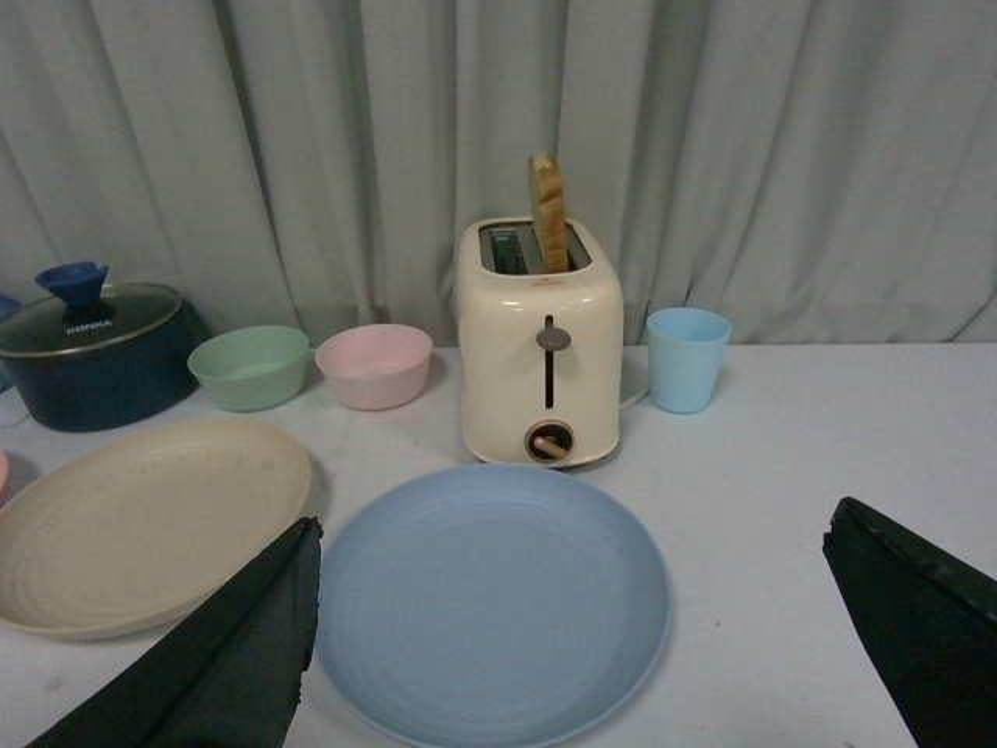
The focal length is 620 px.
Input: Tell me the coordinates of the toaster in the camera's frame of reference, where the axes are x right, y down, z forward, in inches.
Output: (1.1, -1.4, 17.9)
